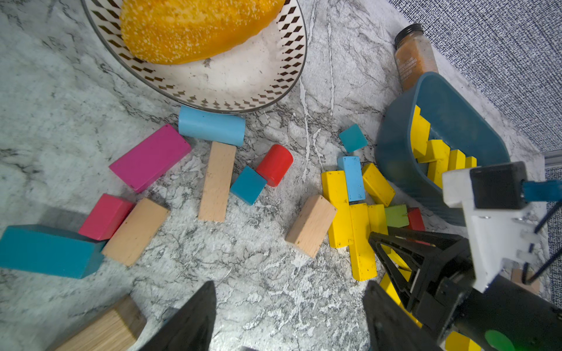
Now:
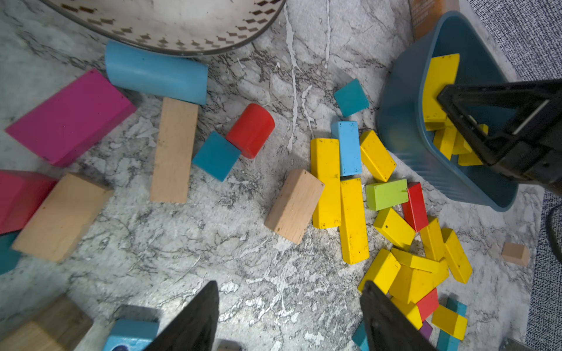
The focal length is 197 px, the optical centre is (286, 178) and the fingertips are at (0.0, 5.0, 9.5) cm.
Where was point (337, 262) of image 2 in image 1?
[347, 280]
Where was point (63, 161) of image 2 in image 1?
[141, 188]
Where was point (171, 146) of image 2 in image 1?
[216, 177]
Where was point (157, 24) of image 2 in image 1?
[210, 91]
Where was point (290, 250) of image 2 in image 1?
[306, 266]
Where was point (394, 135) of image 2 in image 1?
[391, 167]
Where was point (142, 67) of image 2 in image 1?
[202, 122]
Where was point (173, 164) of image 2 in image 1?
[217, 191]
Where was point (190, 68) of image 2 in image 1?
[233, 120]
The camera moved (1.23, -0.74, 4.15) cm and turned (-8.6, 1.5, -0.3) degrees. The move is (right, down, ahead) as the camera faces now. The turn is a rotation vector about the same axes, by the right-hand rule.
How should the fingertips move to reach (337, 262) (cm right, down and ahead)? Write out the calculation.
Same point in image 1: (347, 280)
Lens distortion: small, but non-square pixels can throw off triangulation
Depth ≈ 22.8 cm
Right of the camera ≈ 5.8 cm
Down from the camera ≈ 9.1 cm
From the fingertips = (right, down, depth) - fingertips = (5.8, 9.1, 22.8) - (0.0, 5.0, 9.5) = (5.8, 4.1, 13.3) cm
Between the fingers? no
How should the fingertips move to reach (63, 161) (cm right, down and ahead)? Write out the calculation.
Same point in image 1: (141, 188)
Lens distortion: small
With the camera's turn undone = (141, 188) rotated by (8.6, -1.5, 0.3) degrees = (132, 157)
Parallax in x = 132 - 63 = 69 px
Pixels from centre = 132 - 286 = -154 px
Depth = (focal length × move right - pixels from centre × move ahead) / parallax = (197 × 1.23 - (-154) × 4.15) / 69 = (242.31 - (-639.1)) / 69 = 881.41 / 69 = 12.8 cm
Right of the camera = (x - centre x) × depth / focal length = (63 - 286) × 12.8 / 197 = -14.5 cm
Down from the camera = (y - centre y) × depth / focal length = (161 - 178) × 12.8 / 197 = -1.1 cm
From the fingertips = (right, down, depth) - fingertips = (-14.5, -1.1, 12.8) - (0.0, 5.0, 9.5) = (-14.5, -6.1, 3.3) cm
Between the fingers? no
